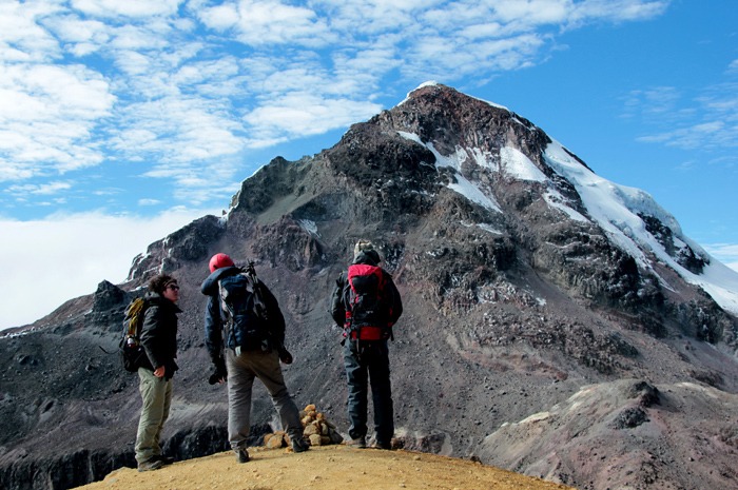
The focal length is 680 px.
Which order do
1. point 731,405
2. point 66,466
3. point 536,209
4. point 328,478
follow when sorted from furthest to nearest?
1. point 536,209
2. point 66,466
3. point 731,405
4. point 328,478

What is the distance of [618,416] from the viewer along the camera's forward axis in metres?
17.7

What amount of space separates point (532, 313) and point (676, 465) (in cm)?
1633

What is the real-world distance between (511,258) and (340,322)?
26.6m

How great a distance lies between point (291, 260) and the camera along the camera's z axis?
125 feet

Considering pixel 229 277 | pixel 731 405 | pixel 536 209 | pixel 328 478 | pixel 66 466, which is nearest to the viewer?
pixel 328 478

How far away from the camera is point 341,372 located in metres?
28.8

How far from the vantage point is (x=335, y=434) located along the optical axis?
11.2 m

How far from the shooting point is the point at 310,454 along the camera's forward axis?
823 cm

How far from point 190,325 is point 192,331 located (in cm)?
56

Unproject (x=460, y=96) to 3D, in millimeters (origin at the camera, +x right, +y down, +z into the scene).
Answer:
(6320, -10302, 46844)

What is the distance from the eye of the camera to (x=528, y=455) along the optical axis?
19062 mm

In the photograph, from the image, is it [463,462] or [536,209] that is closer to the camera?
[463,462]

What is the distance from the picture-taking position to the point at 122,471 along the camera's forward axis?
29.1ft

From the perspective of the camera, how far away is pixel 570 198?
135 feet

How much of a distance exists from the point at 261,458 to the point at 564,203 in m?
34.3

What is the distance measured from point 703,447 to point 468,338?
1494 centimetres

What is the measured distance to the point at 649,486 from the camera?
1419 cm

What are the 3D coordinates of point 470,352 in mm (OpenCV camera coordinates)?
(4419, 4671, 29359)

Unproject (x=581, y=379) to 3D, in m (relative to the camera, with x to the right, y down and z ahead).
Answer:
(8.08, 5.13, 25.72)

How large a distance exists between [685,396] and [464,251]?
16501 mm

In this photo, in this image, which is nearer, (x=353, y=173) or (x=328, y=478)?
(x=328, y=478)

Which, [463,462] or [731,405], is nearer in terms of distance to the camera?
[463,462]
